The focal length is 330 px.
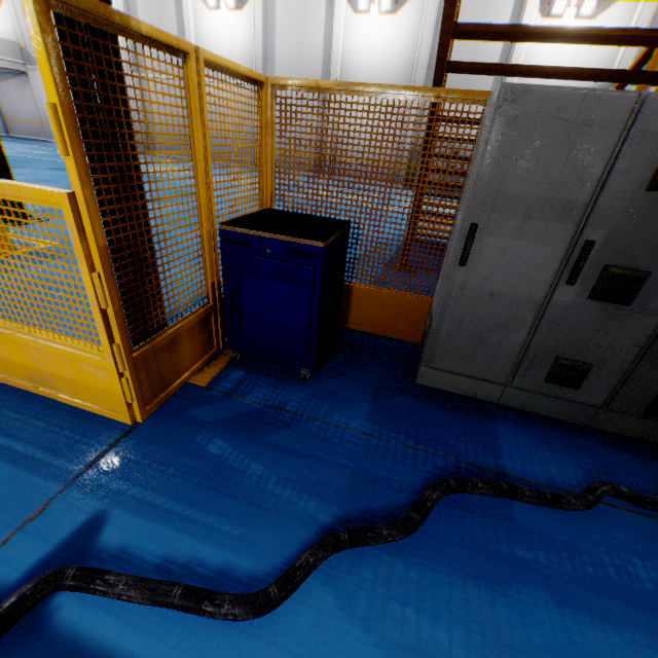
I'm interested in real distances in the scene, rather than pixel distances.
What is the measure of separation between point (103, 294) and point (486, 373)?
8.99 ft

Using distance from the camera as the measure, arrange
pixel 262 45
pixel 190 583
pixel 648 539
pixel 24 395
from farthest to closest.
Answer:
pixel 262 45 > pixel 24 395 > pixel 648 539 > pixel 190 583

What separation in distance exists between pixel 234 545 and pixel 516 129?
278 cm

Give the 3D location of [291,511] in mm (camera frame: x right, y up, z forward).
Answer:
(-211, -1026, 1850)

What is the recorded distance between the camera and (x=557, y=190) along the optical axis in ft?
6.60

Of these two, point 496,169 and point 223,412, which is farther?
point 223,412

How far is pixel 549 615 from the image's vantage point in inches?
60.5

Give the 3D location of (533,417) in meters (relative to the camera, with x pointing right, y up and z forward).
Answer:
(1.68, -0.73, 2.71)

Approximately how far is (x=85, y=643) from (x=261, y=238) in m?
2.20

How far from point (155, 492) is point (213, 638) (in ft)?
2.62

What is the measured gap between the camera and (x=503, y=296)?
2.38m

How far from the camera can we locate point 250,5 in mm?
15930

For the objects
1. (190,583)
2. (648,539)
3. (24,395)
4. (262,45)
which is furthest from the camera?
(262,45)

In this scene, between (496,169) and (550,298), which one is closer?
(496,169)

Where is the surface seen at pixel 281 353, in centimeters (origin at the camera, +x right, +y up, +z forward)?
(-40, -20, 275)

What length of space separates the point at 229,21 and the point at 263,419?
2180 centimetres

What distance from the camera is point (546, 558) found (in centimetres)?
176

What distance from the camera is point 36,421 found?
7.30ft

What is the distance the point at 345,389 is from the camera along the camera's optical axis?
2809mm

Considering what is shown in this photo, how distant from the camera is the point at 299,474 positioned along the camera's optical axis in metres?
2.06

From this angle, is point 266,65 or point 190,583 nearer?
point 190,583

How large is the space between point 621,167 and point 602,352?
1229mm

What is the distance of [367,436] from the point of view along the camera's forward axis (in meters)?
2.38
